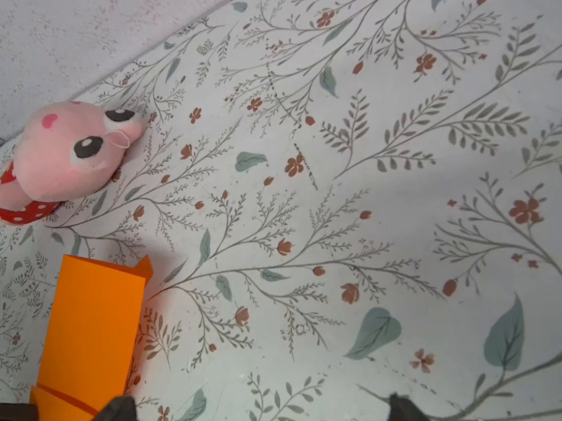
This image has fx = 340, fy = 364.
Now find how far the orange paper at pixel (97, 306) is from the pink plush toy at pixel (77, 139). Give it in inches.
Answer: Around 6.2in.
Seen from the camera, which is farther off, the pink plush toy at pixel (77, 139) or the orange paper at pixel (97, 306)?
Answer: I'd go with the pink plush toy.
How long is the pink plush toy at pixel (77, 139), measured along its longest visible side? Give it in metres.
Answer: It's 0.170m long.
